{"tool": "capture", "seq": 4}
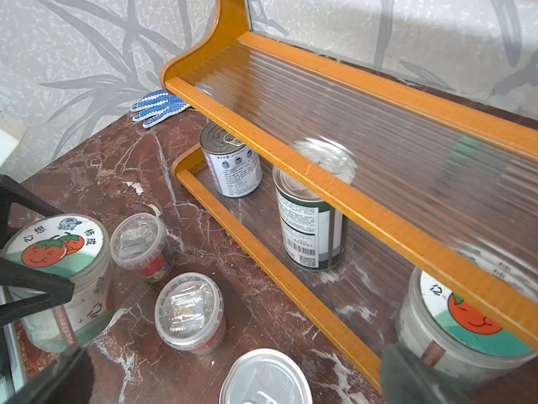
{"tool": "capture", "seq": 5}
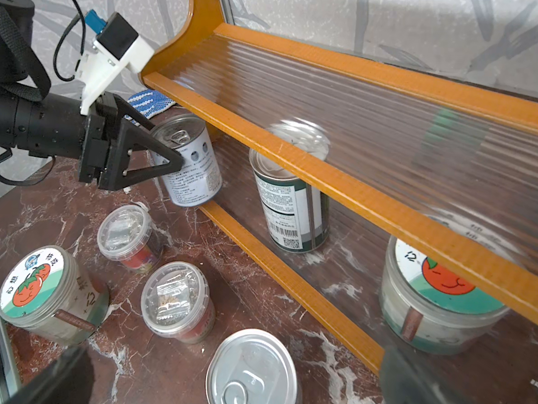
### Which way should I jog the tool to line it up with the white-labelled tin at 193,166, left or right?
left

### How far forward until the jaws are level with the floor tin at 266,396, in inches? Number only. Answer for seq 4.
3.6

